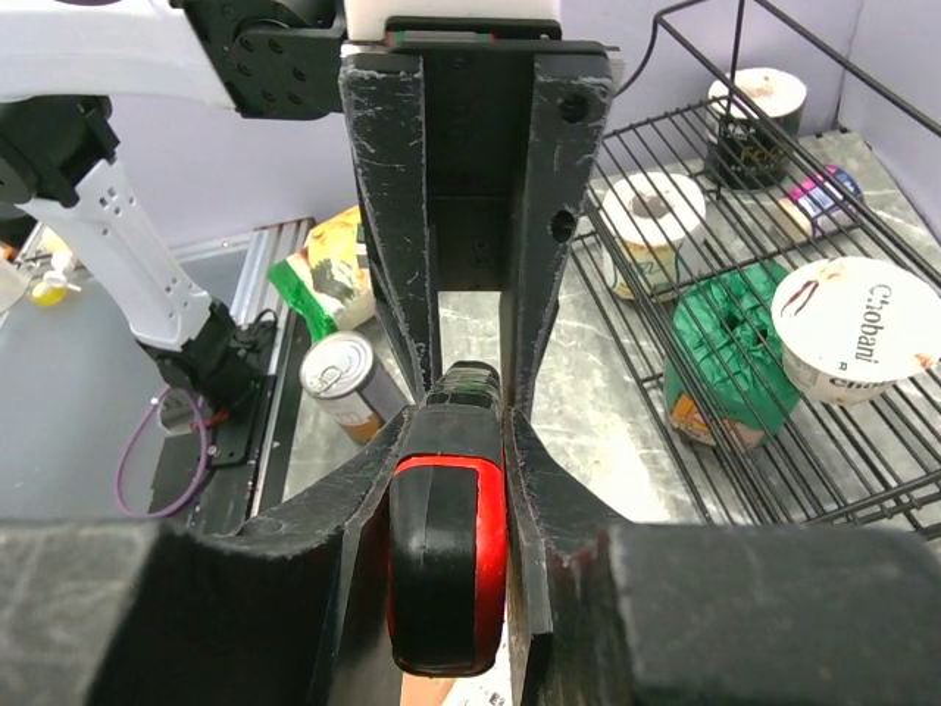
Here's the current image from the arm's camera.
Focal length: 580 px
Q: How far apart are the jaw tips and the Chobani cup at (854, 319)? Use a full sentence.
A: From the fingertips, the distance to the Chobani cup at (854, 319) comes to 317 mm.
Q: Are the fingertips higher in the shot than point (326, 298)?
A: No.
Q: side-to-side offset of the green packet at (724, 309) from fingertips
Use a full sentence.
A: The side offset from the fingertips to the green packet at (724, 309) works out to 196 mm right.
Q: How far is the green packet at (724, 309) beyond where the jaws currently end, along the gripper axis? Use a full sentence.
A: Along the gripper's pointing direction, the green packet at (724, 309) lies ahead of the fingertips by 238 mm.
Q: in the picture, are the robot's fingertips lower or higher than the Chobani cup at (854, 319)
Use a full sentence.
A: In the picture, the robot's fingertips appear lower than the Chobani cup at (854, 319).
